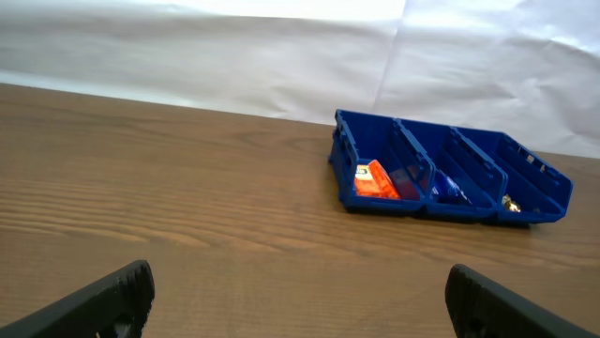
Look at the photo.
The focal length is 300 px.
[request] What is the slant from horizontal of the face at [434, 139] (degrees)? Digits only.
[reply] 84
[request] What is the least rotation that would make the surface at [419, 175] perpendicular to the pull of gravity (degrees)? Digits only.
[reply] 87
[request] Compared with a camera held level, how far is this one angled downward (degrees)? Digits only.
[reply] 32
